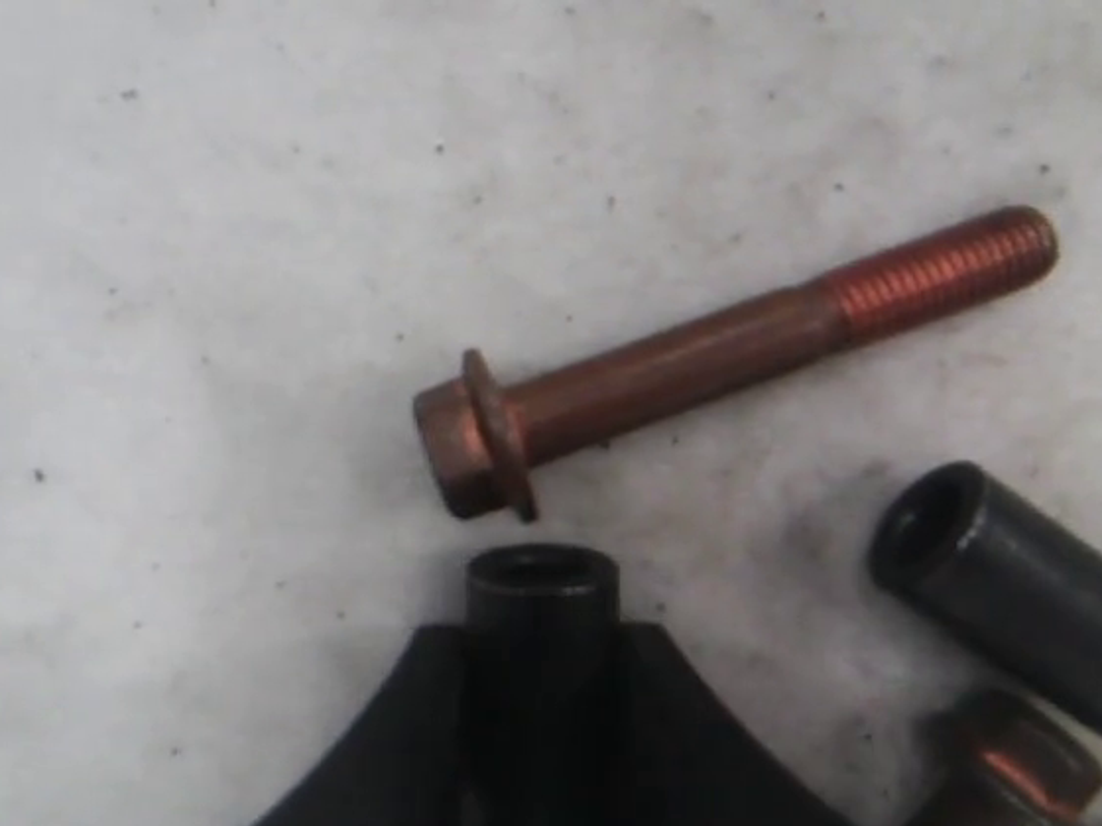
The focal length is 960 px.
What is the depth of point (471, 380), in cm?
10.2
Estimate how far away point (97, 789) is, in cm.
11.9
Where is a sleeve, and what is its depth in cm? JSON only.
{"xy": [538, 718], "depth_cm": 10.4}
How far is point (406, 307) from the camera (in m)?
0.110
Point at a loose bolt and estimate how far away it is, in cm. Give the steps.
Position in the image: (699, 376)
Opposite edges: (428, 454), (960, 312)
Size in pixels = √((960 - 428)² + (454 - 312)²) = 551 px
Physical size ≈ 6.2 cm
Depth = focal length · physical size / size in pixels = 960 · 6.2 / 551 = 10.8 cm
